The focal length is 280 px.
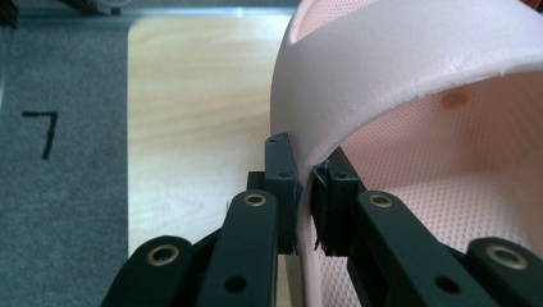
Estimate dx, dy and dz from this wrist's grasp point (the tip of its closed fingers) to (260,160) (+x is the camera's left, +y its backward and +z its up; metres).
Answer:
(0.019, -0.128, -0.004)

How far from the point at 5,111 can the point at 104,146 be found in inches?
12.65

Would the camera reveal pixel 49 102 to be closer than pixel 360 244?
No

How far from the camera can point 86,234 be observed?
77.0 centimetres

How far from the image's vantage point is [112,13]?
1039 mm

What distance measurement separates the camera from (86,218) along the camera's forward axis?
0.785m

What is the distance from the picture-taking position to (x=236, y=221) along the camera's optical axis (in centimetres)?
6.6

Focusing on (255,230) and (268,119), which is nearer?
(255,230)

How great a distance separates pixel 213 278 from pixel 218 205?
17.4 cm

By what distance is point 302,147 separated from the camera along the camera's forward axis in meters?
0.092

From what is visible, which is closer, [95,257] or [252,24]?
[252,24]

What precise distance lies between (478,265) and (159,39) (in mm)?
293

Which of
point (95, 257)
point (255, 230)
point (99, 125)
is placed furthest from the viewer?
point (99, 125)

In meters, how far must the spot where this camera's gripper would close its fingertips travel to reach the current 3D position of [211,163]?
0.135

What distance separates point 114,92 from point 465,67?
1.060 meters

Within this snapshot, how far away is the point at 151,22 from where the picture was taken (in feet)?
0.898

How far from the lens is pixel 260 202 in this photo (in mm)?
74

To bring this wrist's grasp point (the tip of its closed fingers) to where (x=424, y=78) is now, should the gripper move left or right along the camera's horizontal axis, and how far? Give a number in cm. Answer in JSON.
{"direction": "right", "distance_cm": 2.9}

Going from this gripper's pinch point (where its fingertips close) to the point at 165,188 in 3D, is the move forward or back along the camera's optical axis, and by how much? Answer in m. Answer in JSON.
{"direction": "forward", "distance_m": 0.108}

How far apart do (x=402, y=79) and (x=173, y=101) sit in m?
0.214

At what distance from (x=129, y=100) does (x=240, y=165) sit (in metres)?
0.112

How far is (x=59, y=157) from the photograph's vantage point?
0.833 metres

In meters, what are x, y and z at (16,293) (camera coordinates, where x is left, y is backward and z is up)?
(0.648, -0.703, -0.355)

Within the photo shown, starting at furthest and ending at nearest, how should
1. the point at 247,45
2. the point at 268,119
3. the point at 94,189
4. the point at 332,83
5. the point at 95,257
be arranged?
1. the point at 94,189
2. the point at 95,257
3. the point at 247,45
4. the point at 268,119
5. the point at 332,83

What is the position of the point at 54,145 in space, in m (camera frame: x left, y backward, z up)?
(0.665, -0.844, 0.026)

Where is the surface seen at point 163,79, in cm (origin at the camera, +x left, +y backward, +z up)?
(9.9, -25.3, 6.7)

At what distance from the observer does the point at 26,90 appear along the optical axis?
0.893 m
